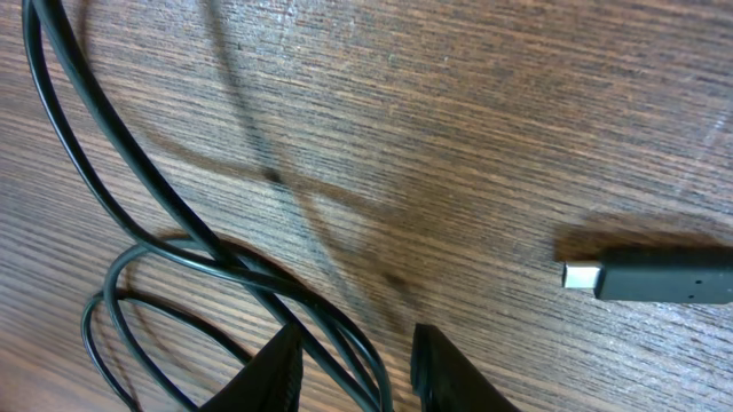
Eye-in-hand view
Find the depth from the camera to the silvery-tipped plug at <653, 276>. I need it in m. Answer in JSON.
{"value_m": 0.073}
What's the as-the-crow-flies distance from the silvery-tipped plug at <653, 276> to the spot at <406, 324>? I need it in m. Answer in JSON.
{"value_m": 0.061}
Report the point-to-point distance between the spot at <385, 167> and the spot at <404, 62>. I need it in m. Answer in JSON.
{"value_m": 0.024}
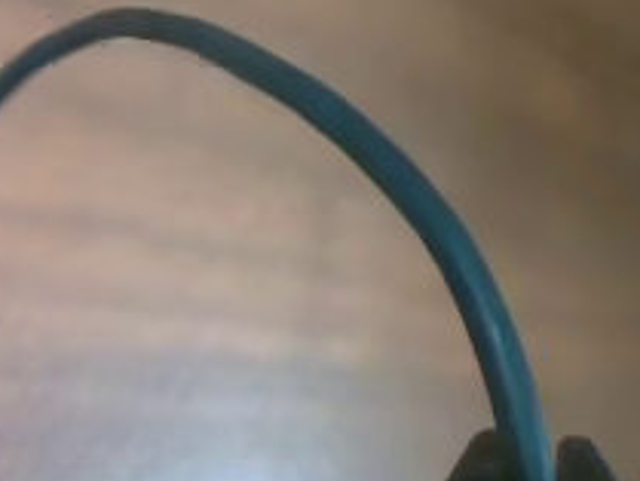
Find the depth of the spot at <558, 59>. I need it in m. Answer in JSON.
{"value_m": 0.769}
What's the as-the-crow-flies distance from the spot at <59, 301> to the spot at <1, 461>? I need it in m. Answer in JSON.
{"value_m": 0.070}
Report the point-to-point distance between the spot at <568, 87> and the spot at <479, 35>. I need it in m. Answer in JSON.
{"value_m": 0.107}
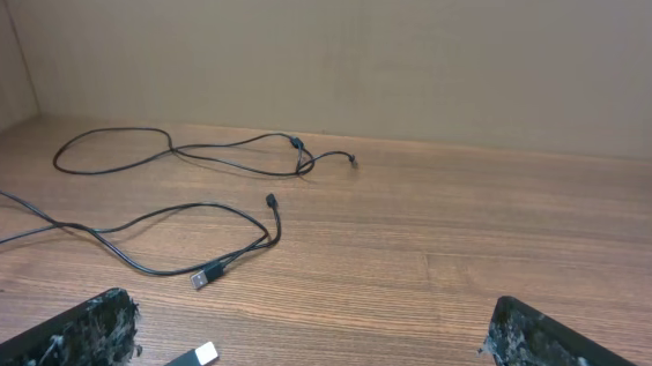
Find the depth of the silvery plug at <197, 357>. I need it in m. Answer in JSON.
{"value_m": 0.261}
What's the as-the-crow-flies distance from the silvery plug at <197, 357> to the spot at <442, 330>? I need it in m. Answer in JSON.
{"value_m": 0.187}
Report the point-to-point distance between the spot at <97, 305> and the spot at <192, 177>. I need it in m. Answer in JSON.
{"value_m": 0.419}
